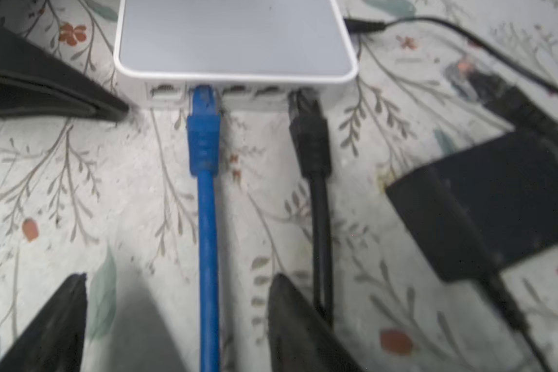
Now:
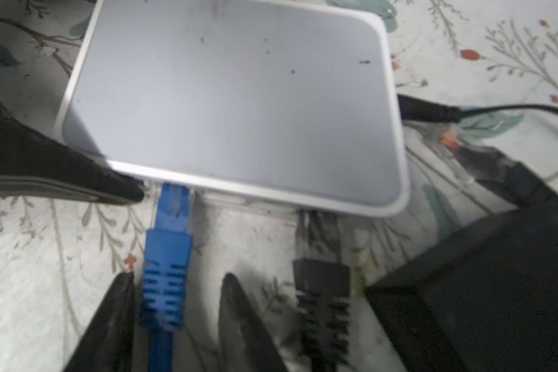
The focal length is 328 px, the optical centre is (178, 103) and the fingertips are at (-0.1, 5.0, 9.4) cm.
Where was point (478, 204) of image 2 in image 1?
[474, 140]
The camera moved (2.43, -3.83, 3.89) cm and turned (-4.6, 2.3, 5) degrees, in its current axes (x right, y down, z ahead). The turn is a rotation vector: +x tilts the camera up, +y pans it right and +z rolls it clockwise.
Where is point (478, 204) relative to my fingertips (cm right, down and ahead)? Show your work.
Same point in image 1: (474, 140)
Lens distortion: small
Corrected for the turn = (474, 140) rotated by (4.6, -2.3, -5) degrees = (451, 88)
Disparity in y = 88 - 204 = -116 px
Pixels from centre = 88 - 103 = -15 px
Depth = (focal length * move down - pixels from centre * move ahead) / disparity = (328 * (-3.83) - (-15) * 3.89) / (-116) = (-1256.24 - (-58.35)) / (-116) = -1197.89 / (-116) = 10.3 cm
Right of the camera: about 9.5 cm
Down from the camera: about 3.0 cm
From the fingertips = (right, down, depth) - fingertips = (9.5, 3.0, 10.3) - (-0.1, 5.0, 9.4) = (9.6, -2.0, 0.9) cm
Between the fingers? no
